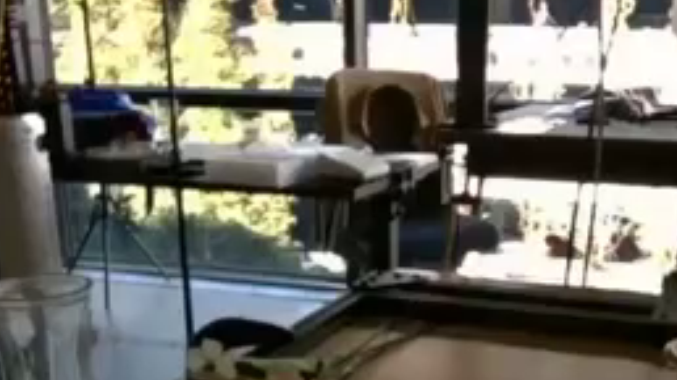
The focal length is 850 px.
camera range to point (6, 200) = 232 centimetres.
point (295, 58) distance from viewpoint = 369 centimetres.
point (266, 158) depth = 238 centimetres.
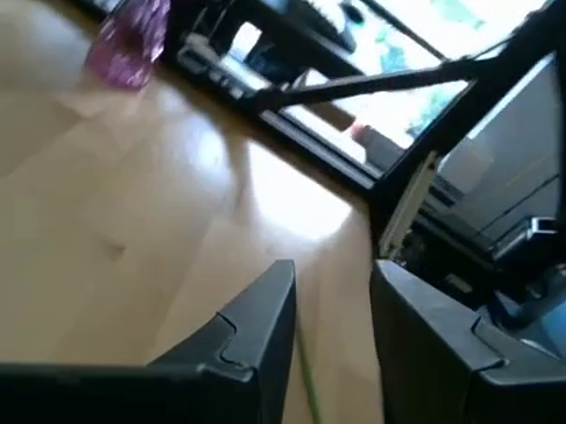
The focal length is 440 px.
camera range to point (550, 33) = 48 centimetres.
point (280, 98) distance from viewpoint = 57 centimetres.
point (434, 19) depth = 318 centimetres.
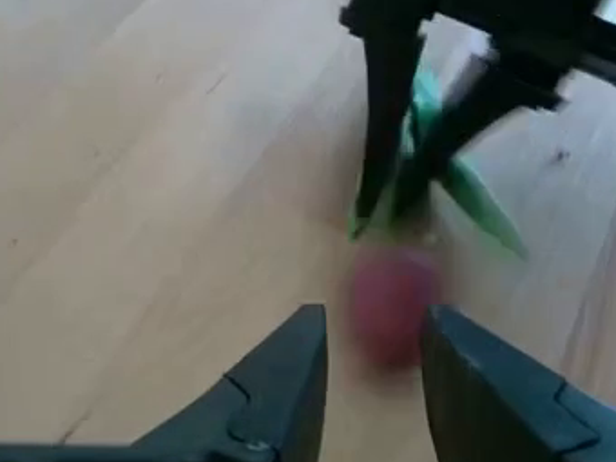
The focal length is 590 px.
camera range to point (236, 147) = 25 centimetres.
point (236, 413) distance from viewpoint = 7 centimetres.
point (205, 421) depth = 6 centimetres.
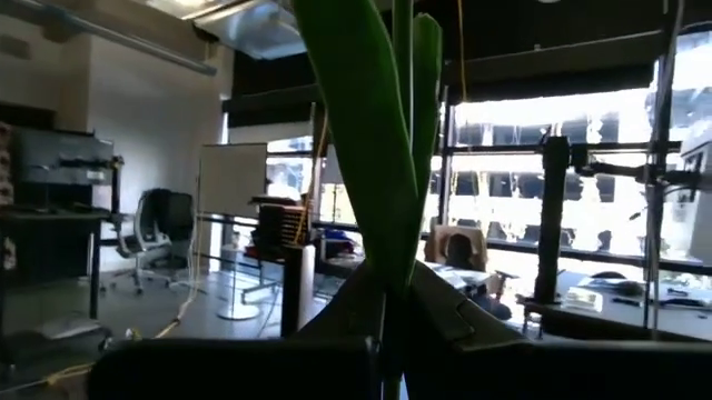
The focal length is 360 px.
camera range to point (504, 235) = 295 centimetres.
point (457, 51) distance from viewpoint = 285 centimetres.
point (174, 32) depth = 369 centimetres.
